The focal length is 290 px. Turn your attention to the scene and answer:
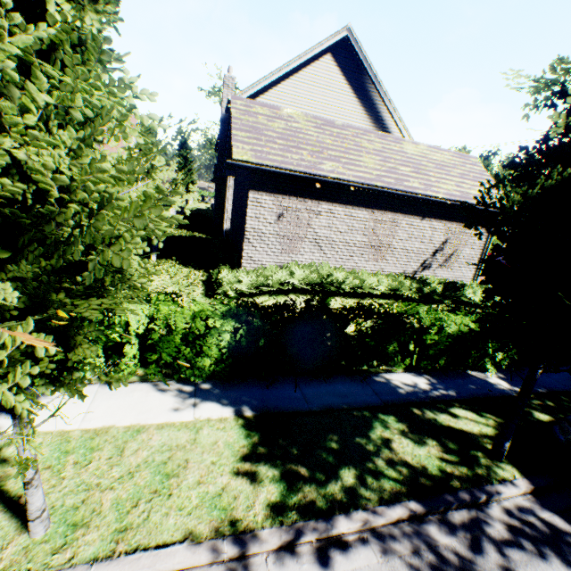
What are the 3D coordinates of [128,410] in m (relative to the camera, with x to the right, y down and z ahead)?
(-2.77, 2.22, 5.05)

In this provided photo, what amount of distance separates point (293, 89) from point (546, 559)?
59.4 ft

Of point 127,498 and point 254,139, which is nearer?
point 127,498

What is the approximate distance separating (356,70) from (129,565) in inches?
787

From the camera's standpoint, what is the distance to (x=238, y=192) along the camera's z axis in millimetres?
11430

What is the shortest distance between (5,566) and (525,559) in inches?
241

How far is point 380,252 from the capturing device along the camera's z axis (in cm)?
1071

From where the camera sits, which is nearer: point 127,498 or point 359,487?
point 127,498

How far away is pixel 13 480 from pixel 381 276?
33.7 feet

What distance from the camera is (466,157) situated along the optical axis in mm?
13156

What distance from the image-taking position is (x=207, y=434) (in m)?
4.80

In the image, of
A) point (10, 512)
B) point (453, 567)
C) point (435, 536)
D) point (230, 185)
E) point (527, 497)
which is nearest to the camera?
point (10, 512)

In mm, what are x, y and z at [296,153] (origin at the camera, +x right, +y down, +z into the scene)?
(362, -4303, 9273)

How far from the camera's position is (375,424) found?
562 cm

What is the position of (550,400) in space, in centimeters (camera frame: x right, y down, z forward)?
(688, 298, 742)

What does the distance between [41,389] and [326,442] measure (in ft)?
13.9

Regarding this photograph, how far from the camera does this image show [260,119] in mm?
9781

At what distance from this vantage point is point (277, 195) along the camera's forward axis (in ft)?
29.8

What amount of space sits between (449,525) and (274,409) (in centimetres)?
315

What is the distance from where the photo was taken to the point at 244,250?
9336mm

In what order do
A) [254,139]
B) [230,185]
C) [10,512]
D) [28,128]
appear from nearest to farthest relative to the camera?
[28,128] → [10,512] → [254,139] → [230,185]

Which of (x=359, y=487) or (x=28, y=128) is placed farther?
(x=359, y=487)

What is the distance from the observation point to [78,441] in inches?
171
